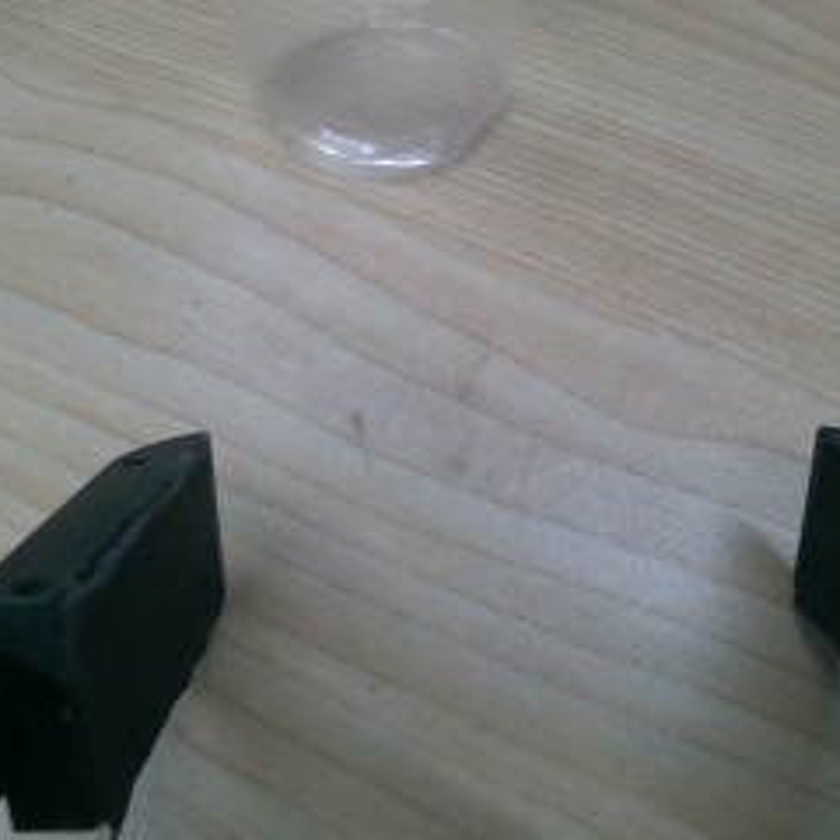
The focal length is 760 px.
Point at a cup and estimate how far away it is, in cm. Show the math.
Location: (379, 71)
Opposite edges: (257, 89), (505, 89)
Apparent size = 505 − 257 = 248 px
Physical size ≈ 4.9 cm
Distance from the camera = focal length × physical size / apparent size = 760 × 4.9 / 248 = 15.0 cm
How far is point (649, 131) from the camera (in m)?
0.145
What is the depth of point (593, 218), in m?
0.134
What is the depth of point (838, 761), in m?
0.091
